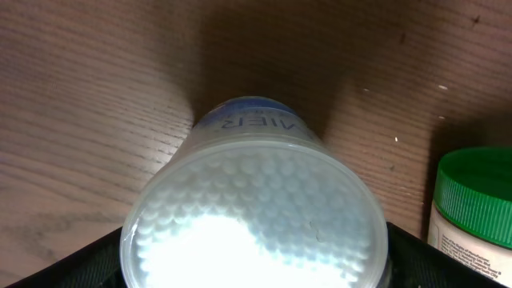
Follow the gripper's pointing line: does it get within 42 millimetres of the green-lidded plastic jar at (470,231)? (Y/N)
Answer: N.
